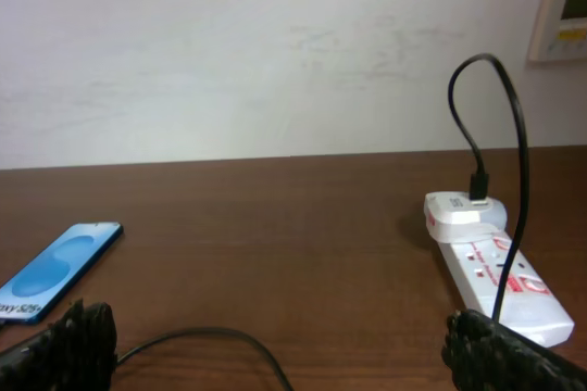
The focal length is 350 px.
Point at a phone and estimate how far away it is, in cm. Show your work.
Position in the image: (30, 293)
Opposite edges: (1, 319), (114, 222)
Size in pixels = √((114 - 1)² + (319 - 222)²) = 149 px
Actual size ≈ 15.7 cm
Depth = focal length · actual size / size in pixels = 350 · 15.7 / 149 = 36.9 cm
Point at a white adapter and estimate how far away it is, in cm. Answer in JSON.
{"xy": [465, 223], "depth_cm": 33.5}
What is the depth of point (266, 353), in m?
0.284
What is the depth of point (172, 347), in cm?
29.6
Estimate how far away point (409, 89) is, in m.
0.563
